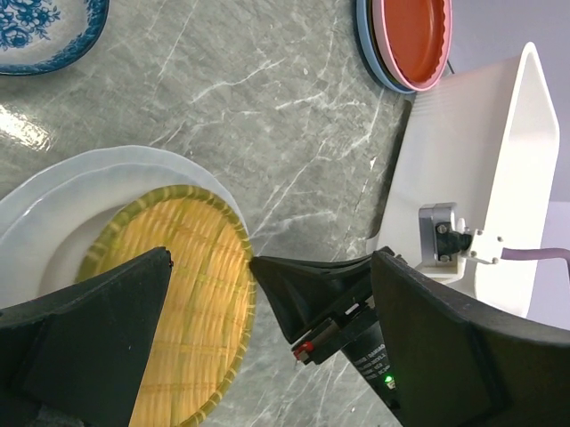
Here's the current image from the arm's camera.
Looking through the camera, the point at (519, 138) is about 63.1 cm away.
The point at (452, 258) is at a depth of 21.9 cm.
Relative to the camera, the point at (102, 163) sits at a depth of 23.2 cm.
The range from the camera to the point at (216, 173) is 34.1 cm.
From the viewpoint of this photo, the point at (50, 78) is 24.3 cm away.
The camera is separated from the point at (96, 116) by 26.5 cm.
